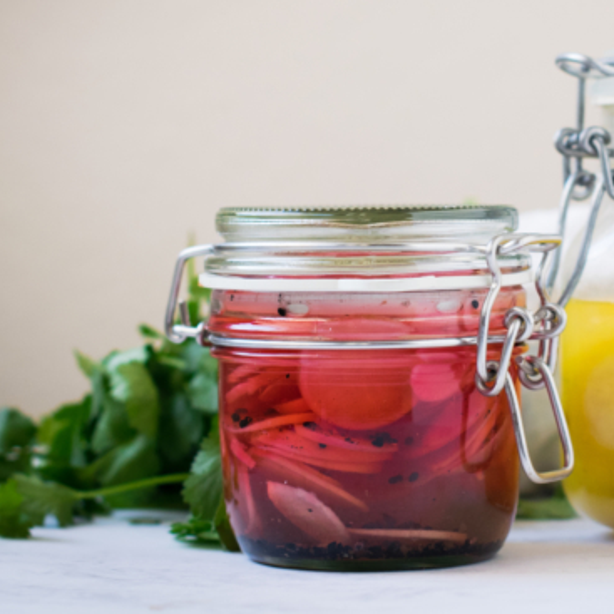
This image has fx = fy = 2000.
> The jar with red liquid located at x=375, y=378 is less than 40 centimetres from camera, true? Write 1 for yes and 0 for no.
0
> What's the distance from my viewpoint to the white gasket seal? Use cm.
51.7 centimetres
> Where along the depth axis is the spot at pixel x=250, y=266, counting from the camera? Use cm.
53.1 centimetres
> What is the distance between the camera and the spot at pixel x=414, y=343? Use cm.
51.6 centimetres
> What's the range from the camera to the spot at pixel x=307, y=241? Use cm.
52.2 centimetres
